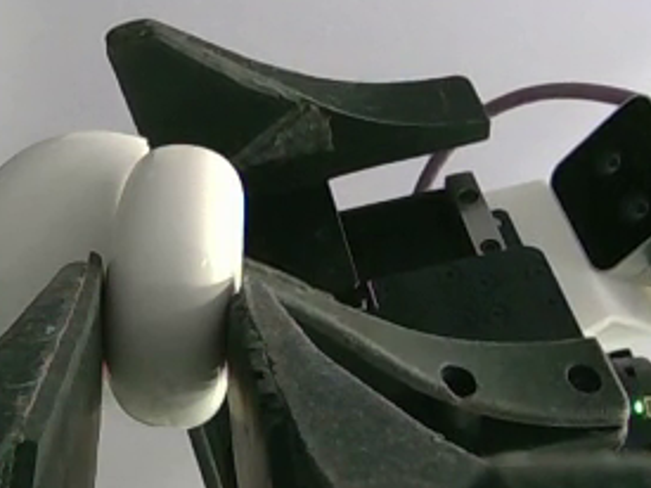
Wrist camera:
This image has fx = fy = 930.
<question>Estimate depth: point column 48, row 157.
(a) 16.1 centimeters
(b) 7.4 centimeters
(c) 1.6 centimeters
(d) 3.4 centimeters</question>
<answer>a</answer>
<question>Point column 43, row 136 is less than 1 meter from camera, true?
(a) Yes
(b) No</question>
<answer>a</answer>
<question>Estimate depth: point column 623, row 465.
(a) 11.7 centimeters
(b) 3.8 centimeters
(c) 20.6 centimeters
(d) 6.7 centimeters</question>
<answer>b</answer>
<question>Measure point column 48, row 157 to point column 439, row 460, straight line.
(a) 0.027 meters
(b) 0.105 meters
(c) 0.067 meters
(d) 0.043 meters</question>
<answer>b</answer>
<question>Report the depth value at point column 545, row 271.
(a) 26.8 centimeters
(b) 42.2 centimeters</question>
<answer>a</answer>
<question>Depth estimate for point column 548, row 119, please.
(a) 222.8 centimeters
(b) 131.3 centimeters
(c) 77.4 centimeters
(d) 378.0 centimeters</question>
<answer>c</answer>
